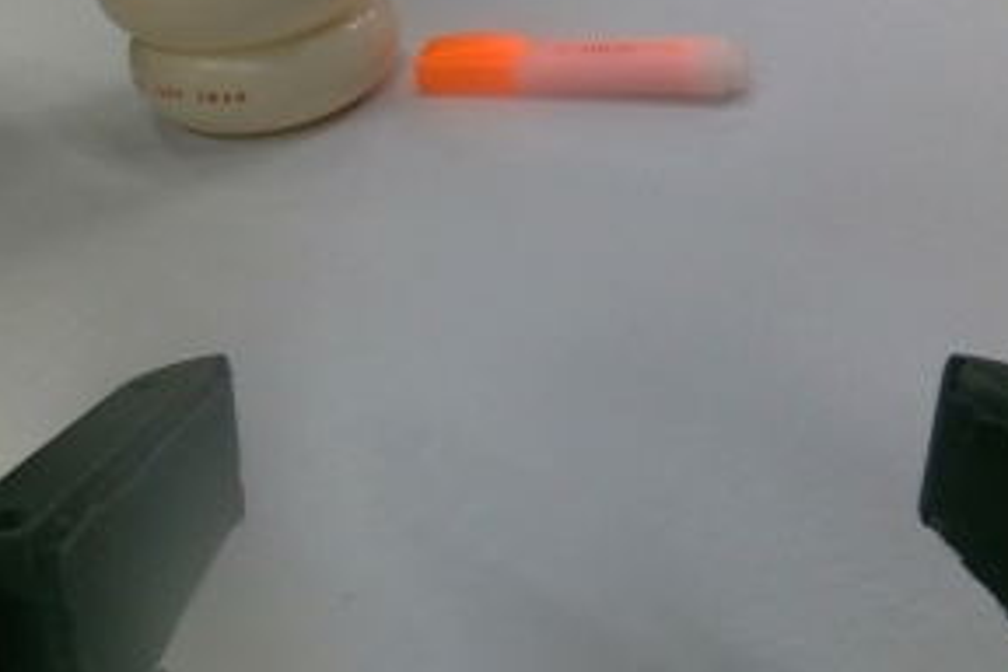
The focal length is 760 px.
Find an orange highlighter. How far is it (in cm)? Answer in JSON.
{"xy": [575, 64], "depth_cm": 26.8}
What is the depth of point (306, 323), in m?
0.203
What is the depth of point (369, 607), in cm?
14.4
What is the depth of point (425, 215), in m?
0.232
